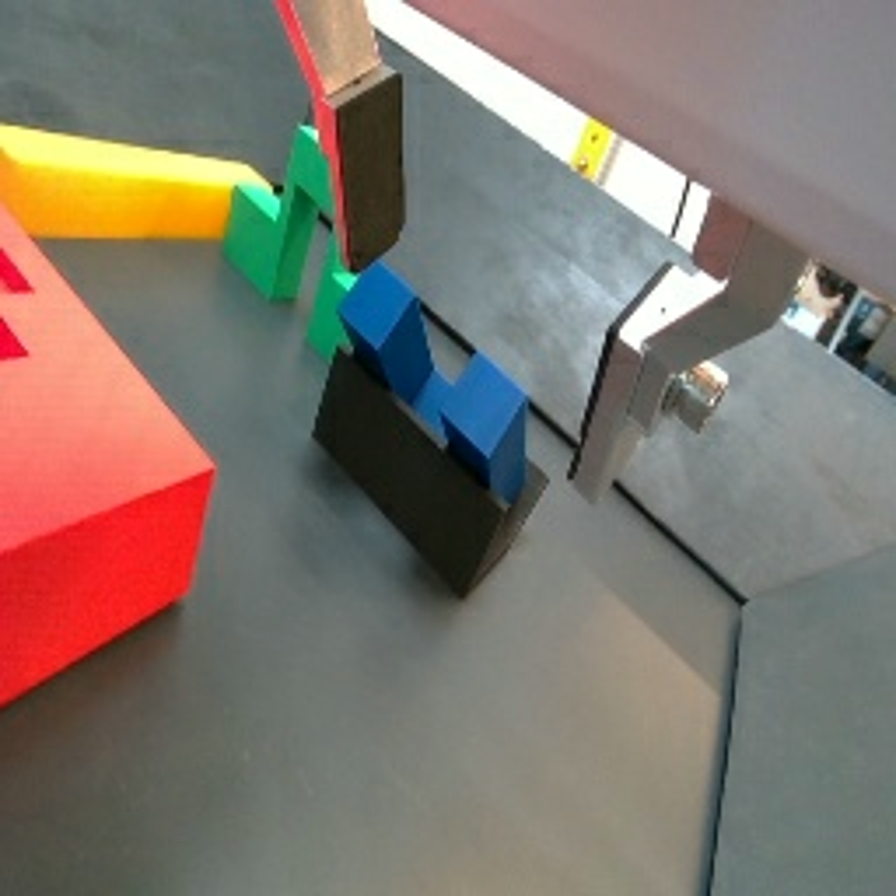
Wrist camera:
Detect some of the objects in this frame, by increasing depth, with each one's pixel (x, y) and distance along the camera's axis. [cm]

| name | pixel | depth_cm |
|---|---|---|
| red box | [106, 491] | 16.6 |
| blue plastic block | [484, 414] | 25.4 |
| blue plastic block | [383, 320] | 27.5 |
| black block holder | [460, 526] | 28.7 |
| yellow block | [57, 187] | 33.5 |
| green plastic block | [337, 281] | 38.2 |
| green plastic block | [267, 236] | 41.0 |
| yellow block | [596, 141] | 61.0 |

